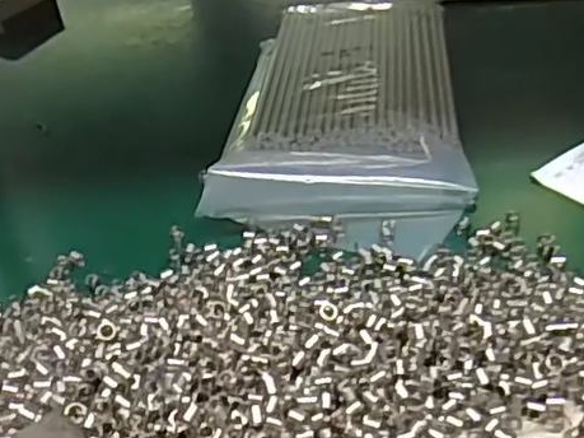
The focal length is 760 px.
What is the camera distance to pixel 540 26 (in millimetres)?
831

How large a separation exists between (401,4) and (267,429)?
0.600 m

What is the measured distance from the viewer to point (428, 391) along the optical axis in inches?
15.41

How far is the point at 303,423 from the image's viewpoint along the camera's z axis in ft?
1.208

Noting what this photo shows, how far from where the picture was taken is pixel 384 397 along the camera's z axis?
385 mm

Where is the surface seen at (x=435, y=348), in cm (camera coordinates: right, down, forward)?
(7.7, 6.9, 40.8)

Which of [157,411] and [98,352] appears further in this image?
[98,352]

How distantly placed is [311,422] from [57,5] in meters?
0.884

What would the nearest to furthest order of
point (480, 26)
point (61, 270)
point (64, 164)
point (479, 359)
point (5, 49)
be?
point (479, 359) < point (61, 270) < point (64, 164) < point (480, 26) < point (5, 49)

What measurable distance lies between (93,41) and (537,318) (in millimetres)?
732

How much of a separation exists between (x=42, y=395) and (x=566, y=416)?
0.269 meters

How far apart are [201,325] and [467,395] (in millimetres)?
160

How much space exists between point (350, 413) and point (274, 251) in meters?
0.189

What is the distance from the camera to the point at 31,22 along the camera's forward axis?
1048 mm

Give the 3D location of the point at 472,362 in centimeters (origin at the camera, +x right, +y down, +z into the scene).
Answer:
(9.7, 7.7, 40.5)

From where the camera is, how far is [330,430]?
371 millimetres

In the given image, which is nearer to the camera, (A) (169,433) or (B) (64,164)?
(A) (169,433)

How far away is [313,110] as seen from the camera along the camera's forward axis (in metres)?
0.668

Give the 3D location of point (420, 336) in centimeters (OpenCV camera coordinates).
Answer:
(7.0, 6.4, 41.1)

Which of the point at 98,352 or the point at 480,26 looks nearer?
the point at 98,352

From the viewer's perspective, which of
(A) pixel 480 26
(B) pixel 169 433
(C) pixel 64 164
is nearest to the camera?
(B) pixel 169 433

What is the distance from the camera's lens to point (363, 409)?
0.379 metres

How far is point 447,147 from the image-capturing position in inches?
23.91
